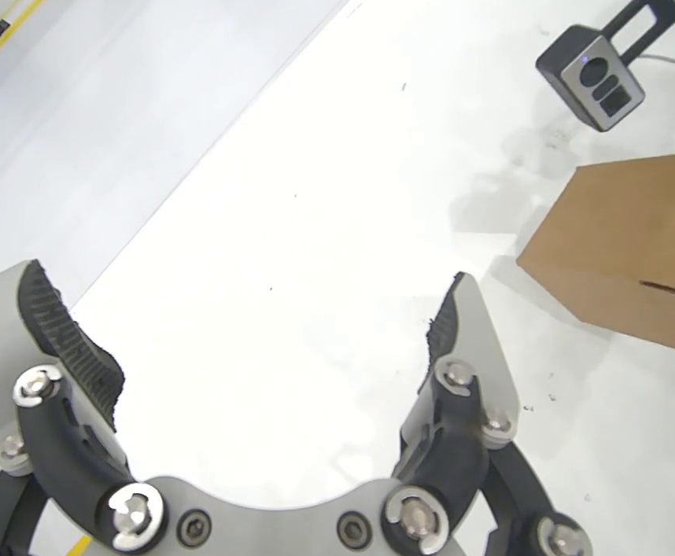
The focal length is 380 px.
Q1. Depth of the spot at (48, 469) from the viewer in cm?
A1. 6

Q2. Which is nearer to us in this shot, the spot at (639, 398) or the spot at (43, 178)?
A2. spot at (639, 398)

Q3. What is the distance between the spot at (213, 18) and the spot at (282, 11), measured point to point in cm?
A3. 31

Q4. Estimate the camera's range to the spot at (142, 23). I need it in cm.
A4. 155

